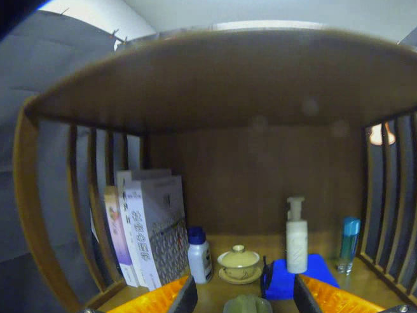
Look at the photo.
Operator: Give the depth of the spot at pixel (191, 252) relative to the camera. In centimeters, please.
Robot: 33.9 cm.
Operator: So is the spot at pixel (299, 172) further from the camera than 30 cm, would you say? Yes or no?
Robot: Yes.
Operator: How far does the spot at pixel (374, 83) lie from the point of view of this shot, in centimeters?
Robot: 16.3 cm.
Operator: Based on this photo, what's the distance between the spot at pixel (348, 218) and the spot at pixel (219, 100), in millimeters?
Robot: 339 mm.
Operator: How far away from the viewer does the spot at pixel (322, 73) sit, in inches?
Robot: 6.8 in.
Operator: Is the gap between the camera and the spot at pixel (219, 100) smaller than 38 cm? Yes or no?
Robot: Yes.
